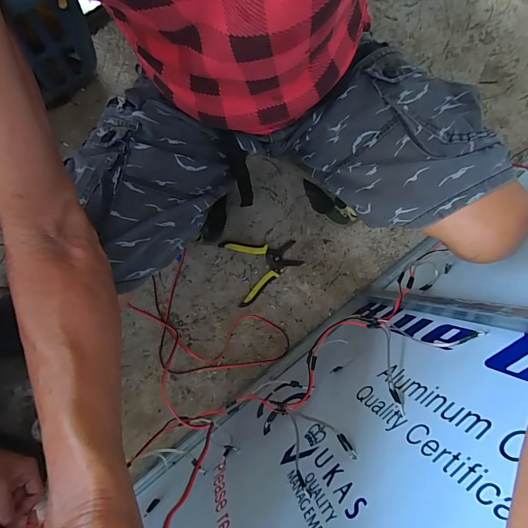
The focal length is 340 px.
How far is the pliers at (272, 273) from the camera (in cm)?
70.9
